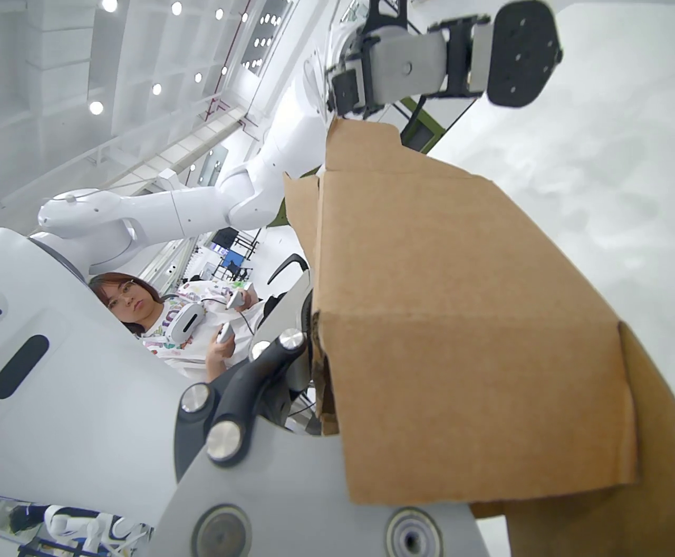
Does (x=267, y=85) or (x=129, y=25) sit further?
(x=267, y=85)

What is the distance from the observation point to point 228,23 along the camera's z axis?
5.46m

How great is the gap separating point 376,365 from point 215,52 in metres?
8.12

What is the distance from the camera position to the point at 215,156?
6313mm

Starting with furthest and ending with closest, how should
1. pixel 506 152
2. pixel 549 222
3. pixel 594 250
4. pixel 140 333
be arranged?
pixel 140 333
pixel 506 152
pixel 549 222
pixel 594 250

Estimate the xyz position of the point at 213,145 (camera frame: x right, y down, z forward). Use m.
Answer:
(-2.980, -3.003, 6.176)

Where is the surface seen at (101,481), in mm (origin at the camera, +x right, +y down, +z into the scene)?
(-289, 272, 276)

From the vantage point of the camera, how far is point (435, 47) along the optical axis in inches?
6.58

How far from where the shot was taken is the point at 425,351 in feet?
0.20

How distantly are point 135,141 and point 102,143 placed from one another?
73.6cm

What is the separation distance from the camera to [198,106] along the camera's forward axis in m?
6.17

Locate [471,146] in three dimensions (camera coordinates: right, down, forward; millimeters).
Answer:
(238, -202, 415)

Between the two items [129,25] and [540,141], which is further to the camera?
[129,25]

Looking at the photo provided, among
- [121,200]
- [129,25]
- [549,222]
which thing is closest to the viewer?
[549,222]

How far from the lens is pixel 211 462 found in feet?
0.17

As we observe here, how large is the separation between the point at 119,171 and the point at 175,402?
6.58 metres

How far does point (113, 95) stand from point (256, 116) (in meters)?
3.33

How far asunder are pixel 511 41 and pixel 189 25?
23.396 feet

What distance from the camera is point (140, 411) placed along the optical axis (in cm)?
32.8

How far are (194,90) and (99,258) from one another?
757.8 cm

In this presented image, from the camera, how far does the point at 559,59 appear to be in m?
0.12

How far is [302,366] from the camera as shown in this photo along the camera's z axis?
8.0 cm
